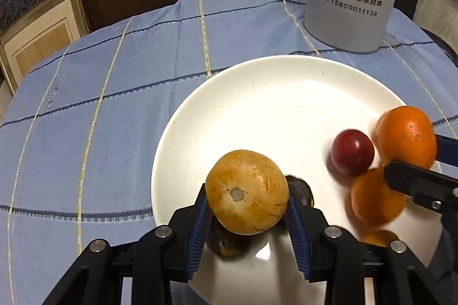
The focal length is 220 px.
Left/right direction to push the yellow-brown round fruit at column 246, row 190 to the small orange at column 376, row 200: right.
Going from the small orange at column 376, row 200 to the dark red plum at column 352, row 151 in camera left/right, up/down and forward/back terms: 1 centimetre to the left, 3 centimetres up and 3 centimetres forward.
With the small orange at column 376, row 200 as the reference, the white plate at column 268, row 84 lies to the left in the picture.
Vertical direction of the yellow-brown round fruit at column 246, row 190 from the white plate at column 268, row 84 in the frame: down
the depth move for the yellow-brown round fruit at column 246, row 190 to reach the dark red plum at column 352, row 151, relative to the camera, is farther
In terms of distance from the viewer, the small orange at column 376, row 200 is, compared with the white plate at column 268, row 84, closer.
